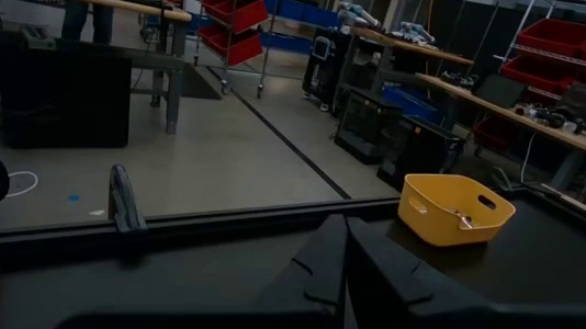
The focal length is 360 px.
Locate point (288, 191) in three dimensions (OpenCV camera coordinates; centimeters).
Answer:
(-2.8, 16.7, 219.9)

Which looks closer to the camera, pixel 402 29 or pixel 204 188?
pixel 204 188

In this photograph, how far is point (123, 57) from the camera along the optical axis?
207.2 cm

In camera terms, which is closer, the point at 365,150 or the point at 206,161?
the point at 206,161

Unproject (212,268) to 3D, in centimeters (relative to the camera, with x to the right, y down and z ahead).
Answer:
(-7.6, 9.9, 34.0)

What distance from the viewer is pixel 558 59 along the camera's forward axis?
9.371 ft

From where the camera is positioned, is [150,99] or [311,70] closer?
[150,99]

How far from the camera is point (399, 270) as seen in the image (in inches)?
2.69

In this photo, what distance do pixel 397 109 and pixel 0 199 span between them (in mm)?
2427

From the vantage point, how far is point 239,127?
2992 millimetres

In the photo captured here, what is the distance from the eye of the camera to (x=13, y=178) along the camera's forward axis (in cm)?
175.4

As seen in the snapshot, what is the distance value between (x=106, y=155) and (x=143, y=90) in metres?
0.74

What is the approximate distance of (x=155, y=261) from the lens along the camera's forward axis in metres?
0.33

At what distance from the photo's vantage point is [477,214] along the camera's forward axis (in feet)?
1.74

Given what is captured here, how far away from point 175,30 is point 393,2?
8.433ft

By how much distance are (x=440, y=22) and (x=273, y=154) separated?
2.48 meters

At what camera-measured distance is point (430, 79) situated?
307.4 centimetres

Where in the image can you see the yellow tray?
(455, 207)
